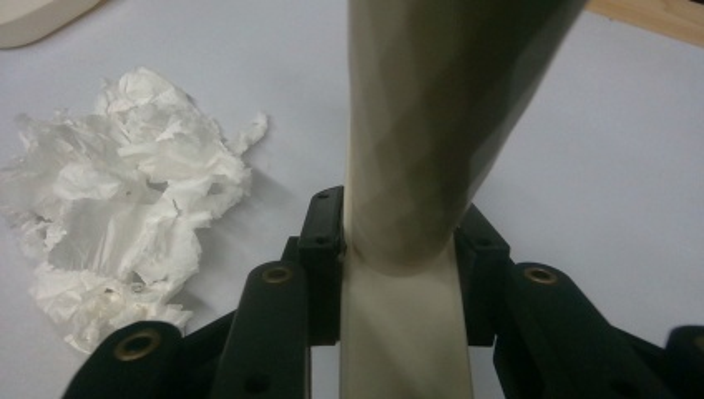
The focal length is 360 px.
Question: which one is more distant the spot at (412, 238) or the spot at (102, 281)
[A] the spot at (412, 238)
[B] the spot at (102, 281)
Answer: [B] the spot at (102, 281)

Question: which one is more distant the spot at (211, 92) or the spot at (67, 225)
[A] the spot at (211, 92)
[B] the spot at (67, 225)
Answer: [A] the spot at (211, 92)

Question: which one is more distant the spot at (291, 280) or the spot at (515, 205)
[A] the spot at (515, 205)
[B] the spot at (291, 280)
Answer: [A] the spot at (515, 205)

Question: Guess how far the spot at (283, 208) is from the lens.
[A] 189 millimeters
[B] 108 millimeters
Answer: [A] 189 millimeters

Question: How far does the spot at (515, 205) sit from the spot at (291, 280)?
[A] 234 millimeters
[B] 156 millimeters
[C] 352 millimeters
Answer: [B] 156 millimeters

